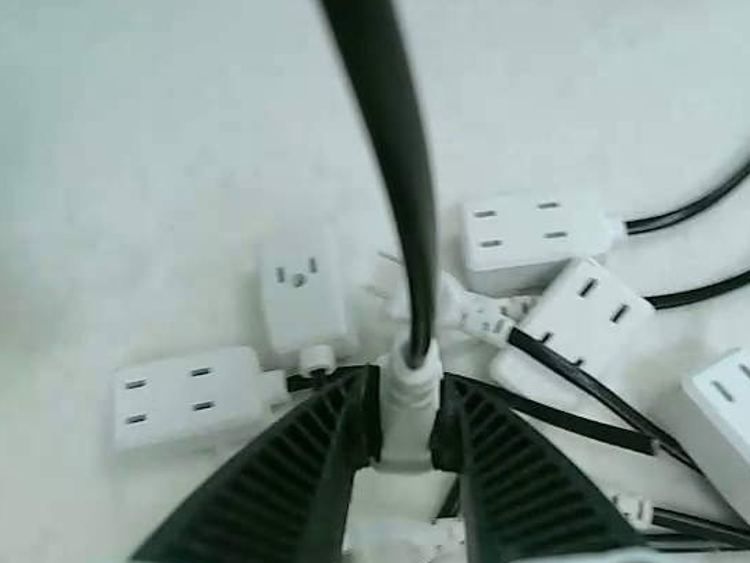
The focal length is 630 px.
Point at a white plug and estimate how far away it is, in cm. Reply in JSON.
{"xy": [407, 414], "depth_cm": 12.4}
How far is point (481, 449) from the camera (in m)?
0.105
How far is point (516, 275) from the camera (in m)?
0.214
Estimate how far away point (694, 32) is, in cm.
26.4
